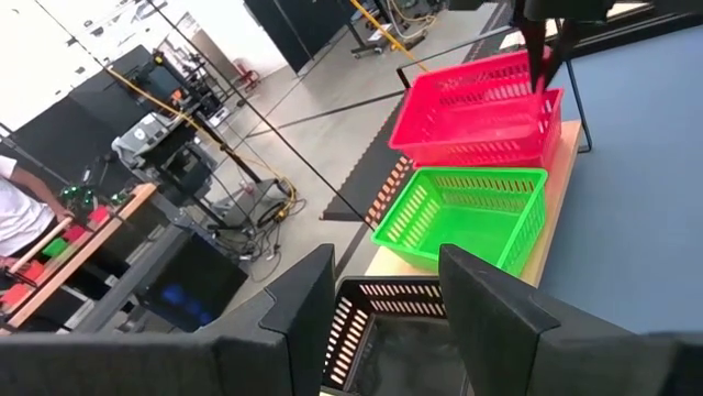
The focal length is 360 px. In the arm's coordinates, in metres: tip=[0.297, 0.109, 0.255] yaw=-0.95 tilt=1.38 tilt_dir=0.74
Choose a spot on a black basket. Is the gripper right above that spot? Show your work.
Black basket: pixel (391, 356)
Where the gripper would land: below the picture
Gap right in the picture ~ -0.106 m
Gap up in the picture ~ 0.127 m
Picture right, in the arm's axes = (cos(yaw), sin(yaw)) = (cos(-0.95), sin(-0.95)) = (0.582, -0.813)
Picture up, in the arm's axes = (-sin(yaw), cos(yaw)) = (0.813, 0.582)
Move = gap right * picture right + gap up * picture up = -0.106 * (0.582, -0.813) + 0.127 * (0.813, 0.582) = (0.042, 0.160) m
Target = tip + move = (0.297, 0.109) + (0.042, 0.160) = (0.339, 0.269) m
Distance to move = sqrt(0.042**2 + 0.160**2) = 0.165 m
Lined up (within 0.02 m)? 0.165 >= 0.02, so no
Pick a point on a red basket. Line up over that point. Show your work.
Red basket: pixel (475, 121)
Where the gripper would land: below the picture
Gap right in the picture ~ 0.075 m
Gap up in the picture ~ 0.358 m
Picture right, in the arm's axes = (cos(yaw), sin(yaw)) = (cos(-0.95), sin(-0.95)) = (0.582, -0.813)
Picture up, in the arm's axes = (-sin(yaw), cos(yaw)) = (0.813, 0.582)
Move = gap right * picture right + gap up * picture up = 0.075 * (0.582, -0.813) + 0.358 * (0.813, 0.582) = (0.335, 0.147) m
Target = tip + move = (0.297, 0.109) + (0.335, 0.147) = (0.632, 0.256) m
Distance to move = sqrt(0.335**2 + 0.147**2) = 0.366 m
Lined up to begin with (within 0.02 m)? 0.366 >= 0.02, so no
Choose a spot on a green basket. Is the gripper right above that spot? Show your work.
Green basket: pixel (472, 208)
Where the gripper would land: below the picture
Gap right in the picture ~ 0.025 m
Gap up in the picture ~ 0.266 m
Picture right, in the arm's axes = (cos(yaw), sin(yaw)) = (cos(-0.95), sin(-0.95)) = (0.582, -0.813)
Picture up, in the arm's axes = (-sin(yaw), cos(yaw)) = (0.813, 0.582)
Move = gap right * picture right + gap up * picture up = 0.025 * (0.582, -0.813) + 0.266 * (0.813, 0.582) = (0.231, 0.134) m
Target = tip + move = (0.297, 0.109) + (0.231, 0.134) = (0.528, 0.243) m
Distance to move = sqrt(0.231**2 + 0.134**2) = 0.267 m
Lined up (within 0.02 m)? 0.267 >= 0.02, so no
